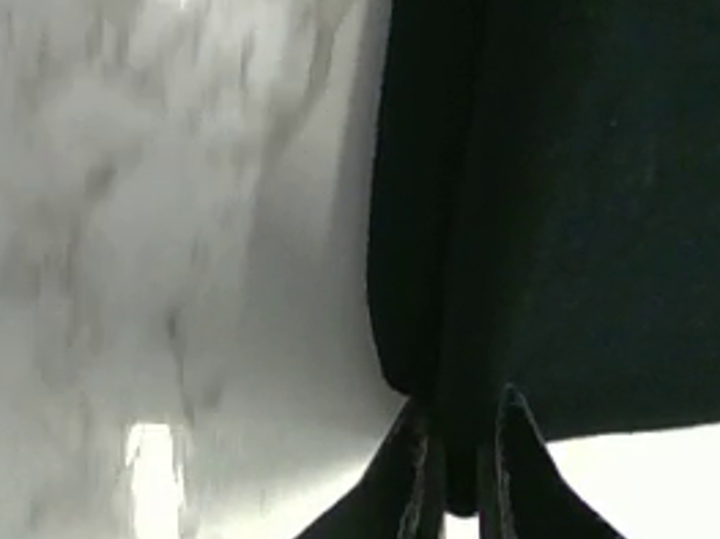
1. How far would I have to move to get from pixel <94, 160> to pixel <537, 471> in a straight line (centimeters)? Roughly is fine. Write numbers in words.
five centimetres
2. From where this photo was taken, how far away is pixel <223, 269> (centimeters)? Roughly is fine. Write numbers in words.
twelve centimetres
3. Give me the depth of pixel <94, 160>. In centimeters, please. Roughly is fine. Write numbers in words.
eleven centimetres
